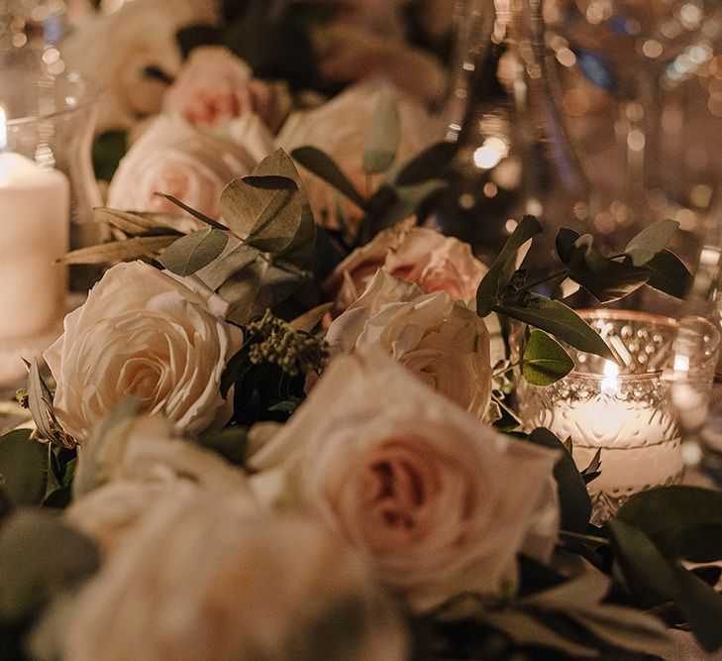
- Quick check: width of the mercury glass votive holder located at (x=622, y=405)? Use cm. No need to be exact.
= 7
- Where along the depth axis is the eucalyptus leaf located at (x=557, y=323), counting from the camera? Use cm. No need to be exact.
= 54
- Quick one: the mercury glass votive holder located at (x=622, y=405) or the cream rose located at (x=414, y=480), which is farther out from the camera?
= mercury glass votive holder
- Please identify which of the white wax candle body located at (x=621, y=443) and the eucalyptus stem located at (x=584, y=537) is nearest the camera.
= eucalyptus stem
